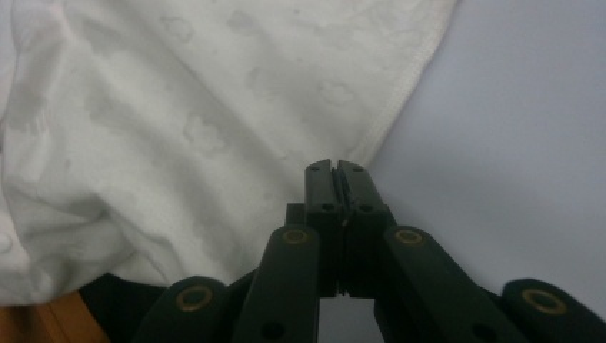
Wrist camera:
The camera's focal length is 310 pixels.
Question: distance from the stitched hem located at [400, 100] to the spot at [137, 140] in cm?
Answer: Approximately 11.4cm

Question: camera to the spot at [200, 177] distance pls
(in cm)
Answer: Approximately 13.1cm

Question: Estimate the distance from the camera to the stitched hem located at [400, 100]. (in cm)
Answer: Approximately 12.3cm

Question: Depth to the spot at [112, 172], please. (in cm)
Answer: Approximately 13.0cm

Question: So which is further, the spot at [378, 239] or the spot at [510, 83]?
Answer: The spot at [510, 83]

